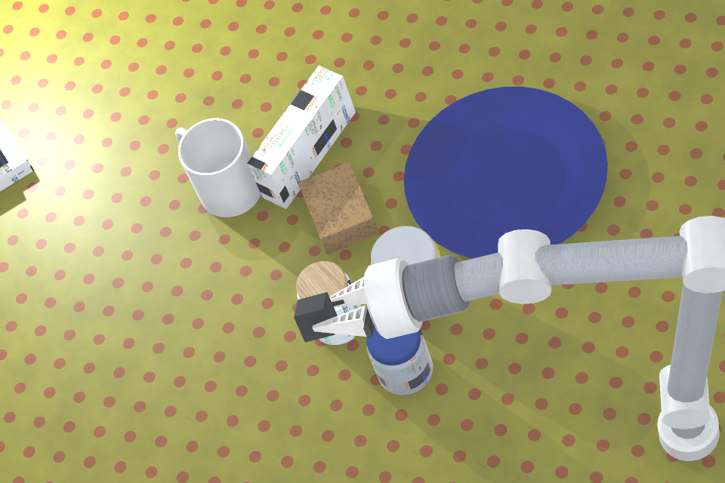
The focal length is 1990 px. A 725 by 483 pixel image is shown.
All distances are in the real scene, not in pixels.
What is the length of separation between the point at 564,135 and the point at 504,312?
0.26 m

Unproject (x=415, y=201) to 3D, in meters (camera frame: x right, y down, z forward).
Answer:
(0.069, -0.053, 2.589)

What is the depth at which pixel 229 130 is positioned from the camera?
2618mm

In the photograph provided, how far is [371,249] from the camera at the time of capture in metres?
2.59

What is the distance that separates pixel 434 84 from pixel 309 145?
20.3 cm

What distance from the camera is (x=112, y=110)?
109.42 inches

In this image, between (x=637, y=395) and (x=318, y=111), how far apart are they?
56.3 cm

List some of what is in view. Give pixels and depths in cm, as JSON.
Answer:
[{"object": "mug", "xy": [213, 156], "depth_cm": 267.3}]

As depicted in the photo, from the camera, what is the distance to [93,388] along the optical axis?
2.56m

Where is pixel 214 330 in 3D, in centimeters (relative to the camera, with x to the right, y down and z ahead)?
(-19.1, 11.6, 257.1)

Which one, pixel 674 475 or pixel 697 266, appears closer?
pixel 697 266

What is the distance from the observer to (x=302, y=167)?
2633mm

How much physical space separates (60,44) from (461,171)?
641mm

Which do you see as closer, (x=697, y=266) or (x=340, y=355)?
(x=697, y=266)

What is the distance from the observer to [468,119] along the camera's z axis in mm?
2644

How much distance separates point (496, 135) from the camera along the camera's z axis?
8.640 ft

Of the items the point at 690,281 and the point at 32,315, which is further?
the point at 32,315

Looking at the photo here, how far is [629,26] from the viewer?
8.806 feet
